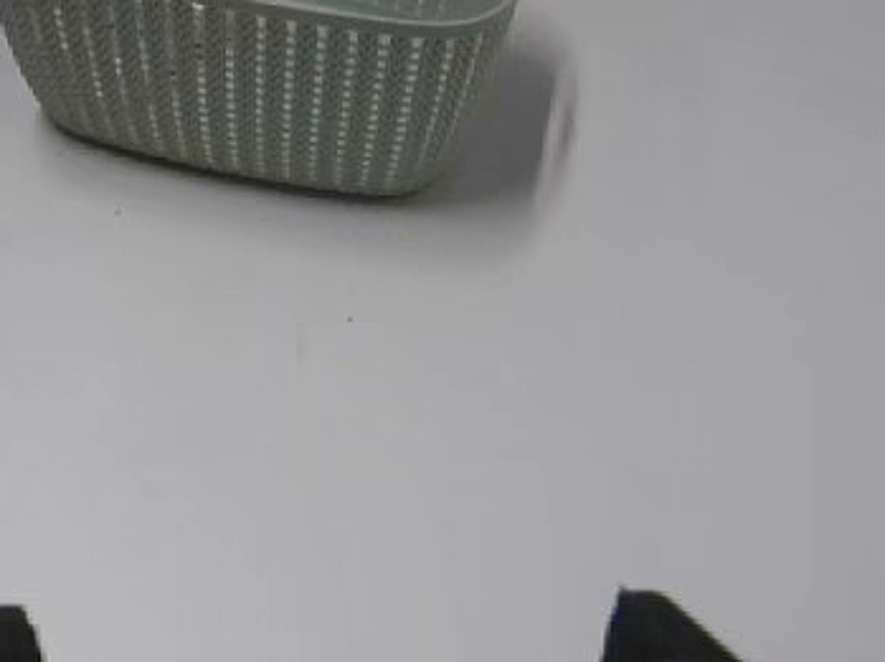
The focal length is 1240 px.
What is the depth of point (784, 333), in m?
0.48
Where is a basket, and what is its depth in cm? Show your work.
Position in the image: (333, 59)
Opposite edges: (8, 35), (503, 35)
Apparent span = 503 - 8 = 495 px
True span ≈ 18.7 cm
Distance from the camera = focal length × true span / apparent span = 1240 × 18.7 / 495 = 46.8 cm
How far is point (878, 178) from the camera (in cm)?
53.5
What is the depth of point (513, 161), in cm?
52.7
